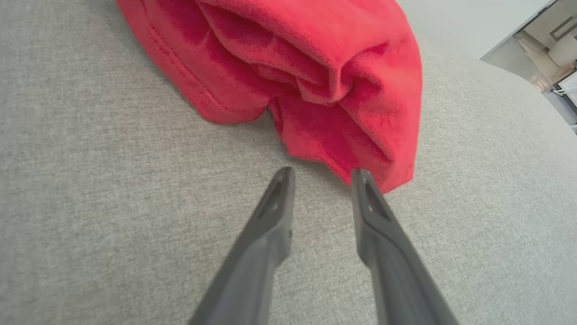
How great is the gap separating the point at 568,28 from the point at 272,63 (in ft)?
17.991

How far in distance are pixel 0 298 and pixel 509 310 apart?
0.927ft

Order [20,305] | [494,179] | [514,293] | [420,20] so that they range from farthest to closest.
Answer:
[420,20], [494,179], [514,293], [20,305]

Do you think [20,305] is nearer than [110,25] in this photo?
Yes

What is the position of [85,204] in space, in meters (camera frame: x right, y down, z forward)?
(-0.085, 0.018, 0.130)

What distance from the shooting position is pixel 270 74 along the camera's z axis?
0.139 m

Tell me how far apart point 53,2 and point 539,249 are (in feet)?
1.382

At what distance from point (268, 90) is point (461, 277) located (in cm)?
17.4

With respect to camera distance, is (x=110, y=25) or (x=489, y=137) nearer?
(x=110, y=25)

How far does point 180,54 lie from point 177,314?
0.395ft

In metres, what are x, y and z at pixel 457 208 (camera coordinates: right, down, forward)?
(0.134, 0.036, 0.225)

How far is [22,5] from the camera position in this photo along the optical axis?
0.171 metres

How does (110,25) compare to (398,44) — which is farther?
(110,25)

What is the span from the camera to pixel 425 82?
31.7 centimetres

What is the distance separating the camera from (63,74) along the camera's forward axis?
0.154m

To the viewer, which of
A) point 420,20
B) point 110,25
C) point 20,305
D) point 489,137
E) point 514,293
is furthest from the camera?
point 420,20

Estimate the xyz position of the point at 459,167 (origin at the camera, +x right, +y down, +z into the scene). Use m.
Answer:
(0.155, 0.004, 0.257)

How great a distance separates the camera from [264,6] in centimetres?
11.1

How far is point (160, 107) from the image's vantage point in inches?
6.29

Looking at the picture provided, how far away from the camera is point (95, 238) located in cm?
12.5

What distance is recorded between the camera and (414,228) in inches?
7.54

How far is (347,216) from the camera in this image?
0.173 meters
